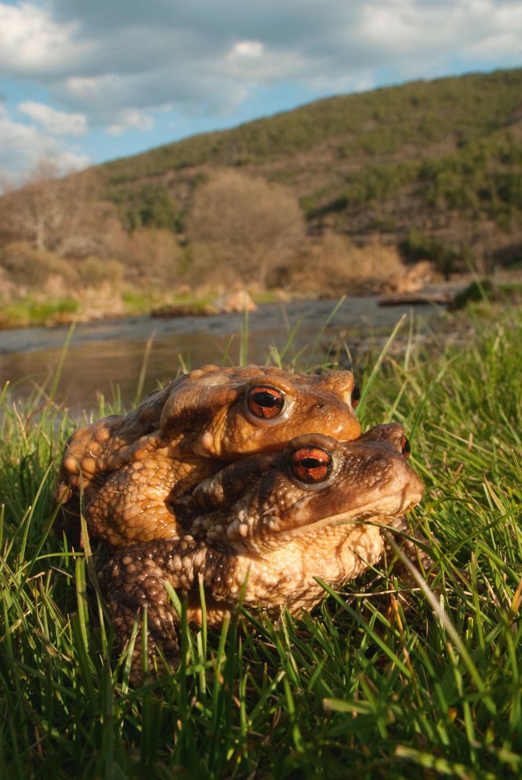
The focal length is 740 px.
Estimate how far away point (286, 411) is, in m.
0.194
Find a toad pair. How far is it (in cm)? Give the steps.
Position in the image: (235, 494)
Opposite edges: (70, 522), (404, 453)
Size in the image = √((404 − 70)² + (522 − 453)²) = 341 px
Physical size ≈ 9.0 cm
Depth = focal length × physical size ÷ size in the image = 740 × 9.0 ÷ 341 = 19.5 cm
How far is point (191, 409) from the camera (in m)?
0.198
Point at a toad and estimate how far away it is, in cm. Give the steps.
Position in the image: (268, 533)
Opposite edges: (113, 615), (406, 461)
Size in the image = √((406 − 113)² + (615 − 461)²) = 331 px
Physical size ≈ 8.5 cm
Depth = focal length × physical size ÷ size in the image = 740 × 8.5 ÷ 331 = 19.0 cm
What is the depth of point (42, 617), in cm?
20.9
